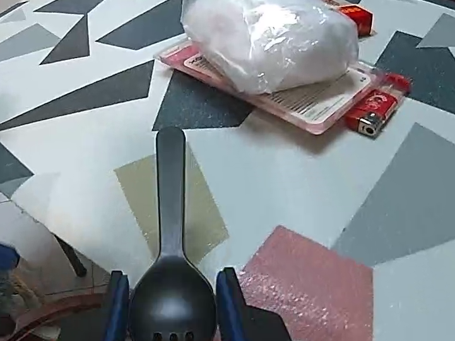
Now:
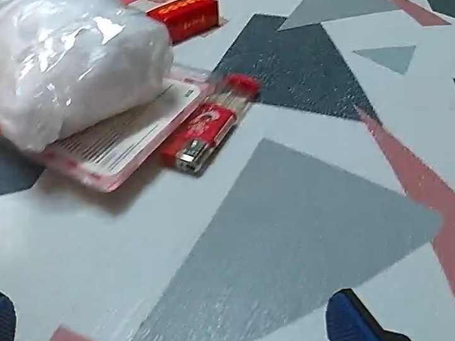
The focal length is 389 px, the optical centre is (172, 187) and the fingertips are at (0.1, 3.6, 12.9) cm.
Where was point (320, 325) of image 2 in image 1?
out of view
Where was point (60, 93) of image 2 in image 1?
[286, 54]
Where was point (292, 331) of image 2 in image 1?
[442, 250]
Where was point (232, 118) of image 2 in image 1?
[395, 103]
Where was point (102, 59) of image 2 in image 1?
[317, 37]
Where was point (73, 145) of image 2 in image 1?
[279, 98]
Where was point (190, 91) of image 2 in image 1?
[363, 78]
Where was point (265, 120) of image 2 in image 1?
[416, 110]
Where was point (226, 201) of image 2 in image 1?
[394, 159]
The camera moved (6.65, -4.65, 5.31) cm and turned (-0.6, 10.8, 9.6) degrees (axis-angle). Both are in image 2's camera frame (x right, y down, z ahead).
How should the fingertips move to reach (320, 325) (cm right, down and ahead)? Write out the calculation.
In image 1: out of view, so can't triangulate
Depth by eye ≈ 13.8 cm
Right of the camera ≈ 5.8 cm
Down from the camera ≈ 5.4 cm
From the fingertips = (right, down, depth) − fingertips = (5.8, 5.4, 13.8) − (0.1, 3.6, 12.9) = (5.7, 1.8, 0.9) cm
Between the fingers? no
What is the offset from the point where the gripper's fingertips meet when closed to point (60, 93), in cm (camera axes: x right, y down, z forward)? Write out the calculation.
In image 1: (286, 54)
Lens distortion: too large to triangulate
Depth by eye ≈ 17.7 cm
Right of the camera ≈ -5.3 cm
Down from the camera ≈ -4.5 cm
From the fingertips = (right, down, depth) − fingertips = (-5.3, -4.5, 17.7) − (0.1, 3.6, 12.9) = (-5.4, -8.1, 4.8) cm
Between the fingers? no
